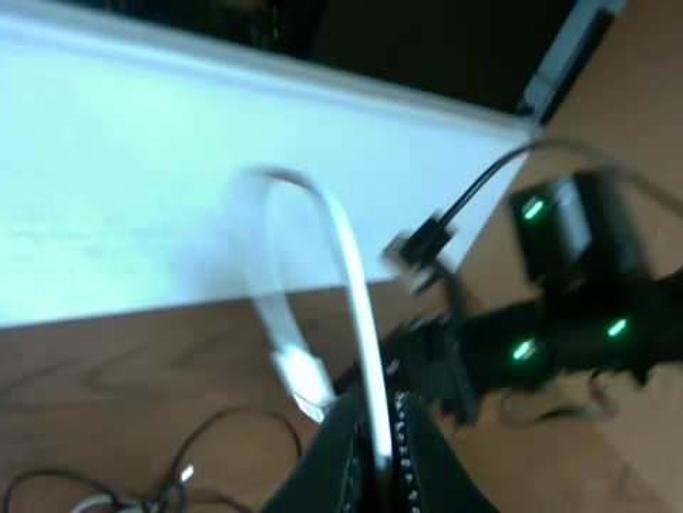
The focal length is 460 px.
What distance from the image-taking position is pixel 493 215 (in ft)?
3.391

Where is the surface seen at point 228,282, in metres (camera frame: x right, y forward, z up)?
(-0.177, 0.747, -0.042)

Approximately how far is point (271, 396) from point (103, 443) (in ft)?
0.683

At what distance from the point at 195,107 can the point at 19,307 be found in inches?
12.89

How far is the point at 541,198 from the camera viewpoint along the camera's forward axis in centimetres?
28.9

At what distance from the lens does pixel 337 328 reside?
0.813m

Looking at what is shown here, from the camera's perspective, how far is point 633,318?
26.4 centimetres

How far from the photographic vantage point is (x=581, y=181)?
28.2cm

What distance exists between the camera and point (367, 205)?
0.795 m

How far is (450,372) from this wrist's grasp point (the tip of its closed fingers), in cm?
21.7

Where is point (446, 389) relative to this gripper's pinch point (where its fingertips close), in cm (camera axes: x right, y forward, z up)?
(6.1, 20.1, -5.3)

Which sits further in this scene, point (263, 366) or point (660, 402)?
point (660, 402)

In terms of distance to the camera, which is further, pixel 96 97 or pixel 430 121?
pixel 430 121

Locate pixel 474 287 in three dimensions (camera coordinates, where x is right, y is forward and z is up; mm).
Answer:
(320, 1087, -73)

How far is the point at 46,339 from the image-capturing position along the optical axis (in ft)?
1.967

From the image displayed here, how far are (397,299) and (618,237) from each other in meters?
0.690

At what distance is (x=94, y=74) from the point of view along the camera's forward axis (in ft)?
1.488

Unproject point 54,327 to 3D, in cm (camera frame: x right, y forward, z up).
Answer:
(-36.5, 61.7, -9.0)

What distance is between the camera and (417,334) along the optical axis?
1.010 feet

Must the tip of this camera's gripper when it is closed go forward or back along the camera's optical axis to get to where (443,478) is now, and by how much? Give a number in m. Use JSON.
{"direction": "back", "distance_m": 0.033}

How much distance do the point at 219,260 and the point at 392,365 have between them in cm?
44.5

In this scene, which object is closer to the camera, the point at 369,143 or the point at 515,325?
the point at 515,325

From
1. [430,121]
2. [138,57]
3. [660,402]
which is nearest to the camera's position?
[138,57]

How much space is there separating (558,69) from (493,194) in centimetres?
27.6

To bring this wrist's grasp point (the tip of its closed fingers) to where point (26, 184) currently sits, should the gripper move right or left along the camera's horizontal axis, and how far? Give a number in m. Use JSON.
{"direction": "left", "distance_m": 0.325}

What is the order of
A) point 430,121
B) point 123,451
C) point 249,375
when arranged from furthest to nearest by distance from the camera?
point 430,121, point 249,375, point 123,451

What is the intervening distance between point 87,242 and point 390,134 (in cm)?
43.4
